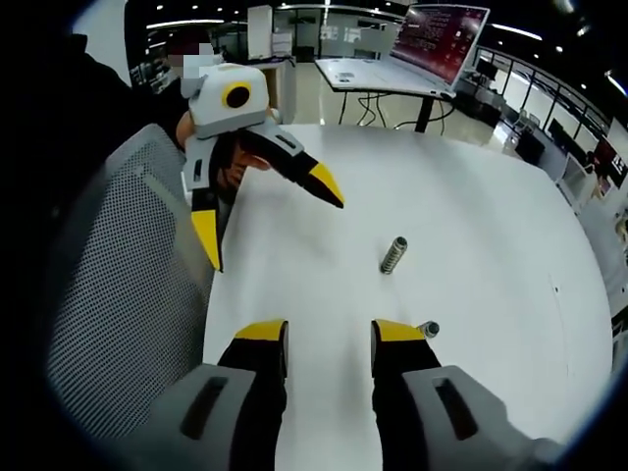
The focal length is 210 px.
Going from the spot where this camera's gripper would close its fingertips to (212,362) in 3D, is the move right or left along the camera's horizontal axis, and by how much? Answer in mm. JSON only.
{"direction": "left", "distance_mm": 116}

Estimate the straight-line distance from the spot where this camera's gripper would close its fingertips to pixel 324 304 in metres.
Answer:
0.082

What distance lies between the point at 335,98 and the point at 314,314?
308.2cm

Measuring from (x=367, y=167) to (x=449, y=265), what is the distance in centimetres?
22.0

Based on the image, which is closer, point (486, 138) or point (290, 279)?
point (290, 279)

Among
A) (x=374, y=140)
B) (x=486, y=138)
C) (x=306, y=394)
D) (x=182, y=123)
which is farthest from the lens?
(x=486, y=138)

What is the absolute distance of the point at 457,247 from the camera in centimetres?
25.4

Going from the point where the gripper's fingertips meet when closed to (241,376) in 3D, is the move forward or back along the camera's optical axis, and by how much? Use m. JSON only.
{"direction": "back", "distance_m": 0.071}

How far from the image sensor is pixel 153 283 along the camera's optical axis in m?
0.165

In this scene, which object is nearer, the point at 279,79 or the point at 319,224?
the point at 319,224

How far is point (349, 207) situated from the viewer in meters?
0.293

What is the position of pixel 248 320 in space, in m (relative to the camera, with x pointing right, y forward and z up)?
(-0.076, 0.192, -0.092)

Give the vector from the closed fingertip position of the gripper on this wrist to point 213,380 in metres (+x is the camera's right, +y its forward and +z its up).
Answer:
(-0.041, -0.076, 0.011)

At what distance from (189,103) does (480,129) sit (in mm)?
4571

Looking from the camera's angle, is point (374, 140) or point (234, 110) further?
point (374, 140)

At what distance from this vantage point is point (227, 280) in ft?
0.717

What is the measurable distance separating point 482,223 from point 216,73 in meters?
0.423

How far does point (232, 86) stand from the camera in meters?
0.130

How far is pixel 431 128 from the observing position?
2.325m

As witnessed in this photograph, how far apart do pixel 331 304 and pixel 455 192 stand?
310 millimetres

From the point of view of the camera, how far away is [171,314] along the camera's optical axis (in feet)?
0.581

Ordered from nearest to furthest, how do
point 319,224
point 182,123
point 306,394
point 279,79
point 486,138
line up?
point 306,394 < point 182,123 < point 319,224 < point 279,79 < point 486,138

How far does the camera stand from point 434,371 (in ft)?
0.172

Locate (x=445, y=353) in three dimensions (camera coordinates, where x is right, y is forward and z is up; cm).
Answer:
(13.3, 16.7, -13.2)

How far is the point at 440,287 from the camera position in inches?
8.57

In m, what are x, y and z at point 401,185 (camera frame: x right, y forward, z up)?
(0.135, 0.330, 0.077)

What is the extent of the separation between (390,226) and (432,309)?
12.5 centimetres
